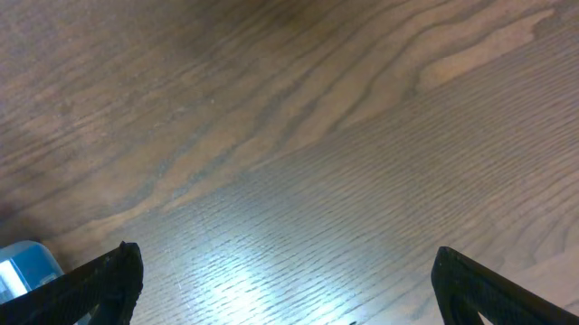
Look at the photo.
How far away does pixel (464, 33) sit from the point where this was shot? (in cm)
about 22.7 cm

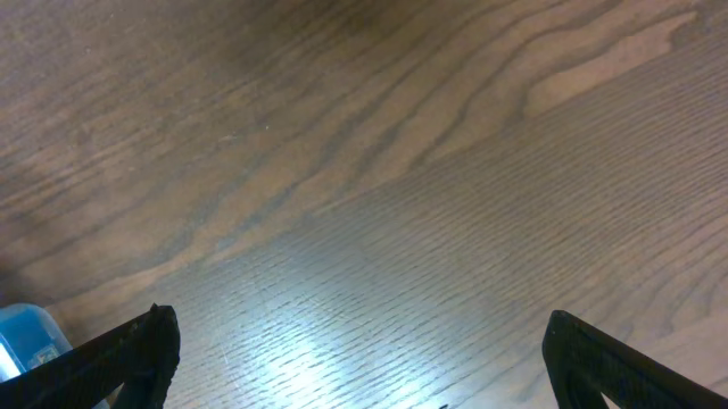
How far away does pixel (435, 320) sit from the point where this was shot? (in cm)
about 24.3 cm

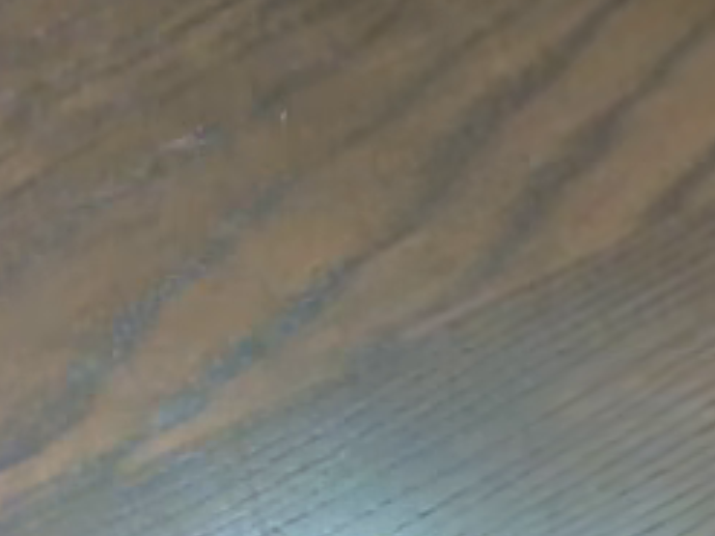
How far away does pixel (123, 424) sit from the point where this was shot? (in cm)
about 24.1 cm

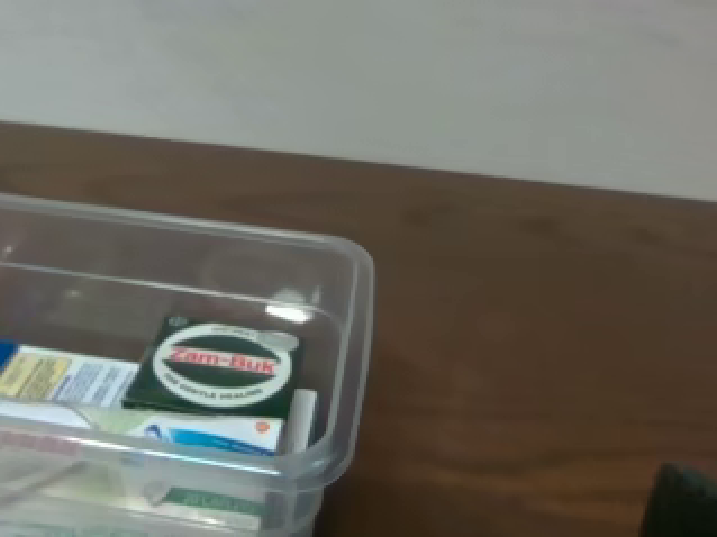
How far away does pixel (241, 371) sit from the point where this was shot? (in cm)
about 29.0 cm

